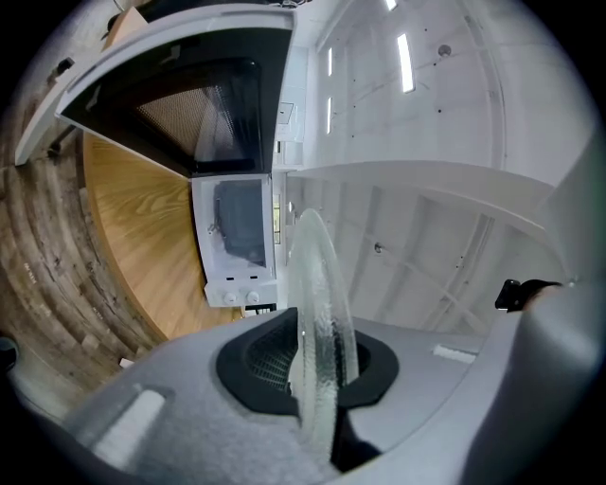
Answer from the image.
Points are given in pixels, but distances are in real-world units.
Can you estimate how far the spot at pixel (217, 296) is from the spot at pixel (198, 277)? about 0.085 metres
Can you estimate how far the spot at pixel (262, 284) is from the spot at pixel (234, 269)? about 0.105 metres
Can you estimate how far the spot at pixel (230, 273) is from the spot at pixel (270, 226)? about 0.203 metres
